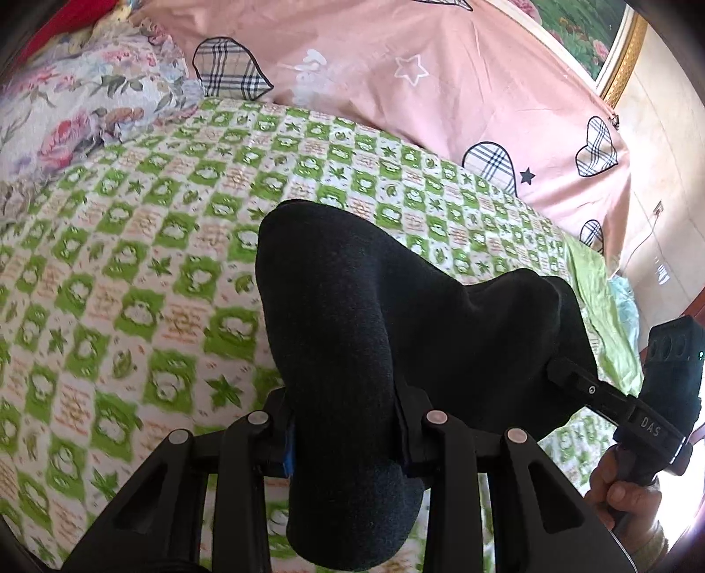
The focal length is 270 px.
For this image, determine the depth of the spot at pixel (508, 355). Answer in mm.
Its depth is about 139 mm.
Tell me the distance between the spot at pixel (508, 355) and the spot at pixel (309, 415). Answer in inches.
Somewhere around 4.8 in.
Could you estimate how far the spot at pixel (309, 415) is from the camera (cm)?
Maybe 8.4 cm.
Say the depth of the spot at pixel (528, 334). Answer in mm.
142 mm or so.
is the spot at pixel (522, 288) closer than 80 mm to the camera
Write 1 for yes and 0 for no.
0
